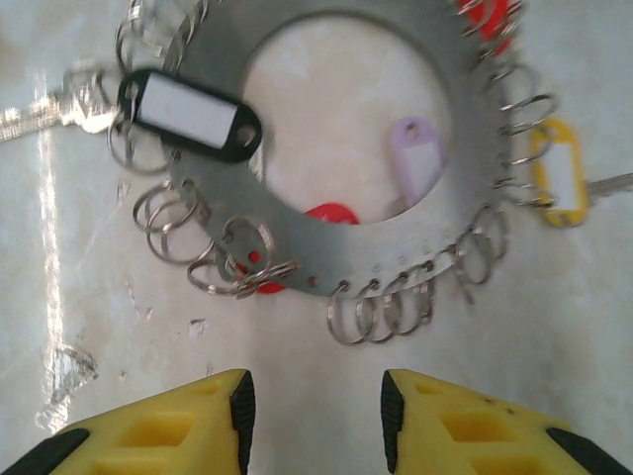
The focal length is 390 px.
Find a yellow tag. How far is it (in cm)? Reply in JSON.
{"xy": [559, 175], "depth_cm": 17.0}
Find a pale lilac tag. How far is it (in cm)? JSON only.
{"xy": [418, 157], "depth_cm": 15.6}
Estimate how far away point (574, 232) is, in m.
0.170
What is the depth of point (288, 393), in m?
0.141
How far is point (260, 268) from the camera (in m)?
0.139
